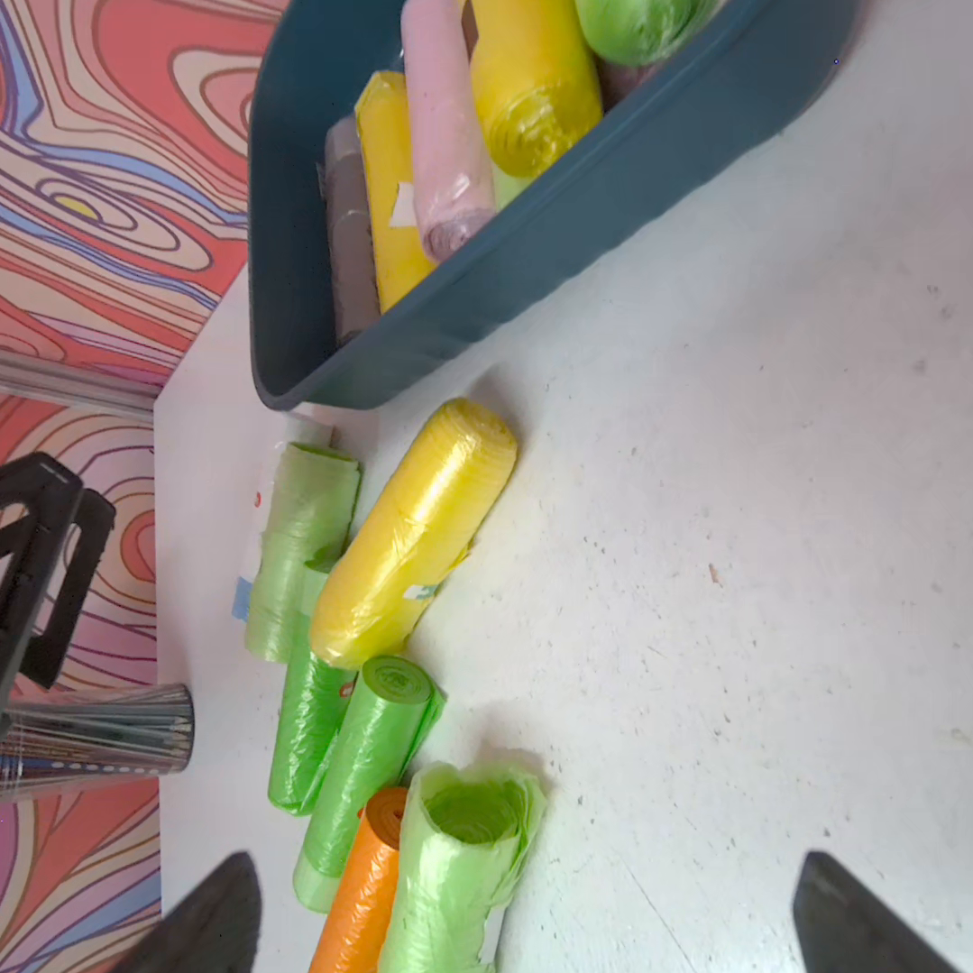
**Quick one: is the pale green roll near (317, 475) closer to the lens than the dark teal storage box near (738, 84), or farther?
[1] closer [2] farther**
[2] farther

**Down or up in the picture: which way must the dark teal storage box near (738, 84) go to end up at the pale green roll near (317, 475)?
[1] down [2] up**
[1] down

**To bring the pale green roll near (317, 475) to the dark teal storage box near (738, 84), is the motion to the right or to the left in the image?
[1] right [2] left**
[1] right

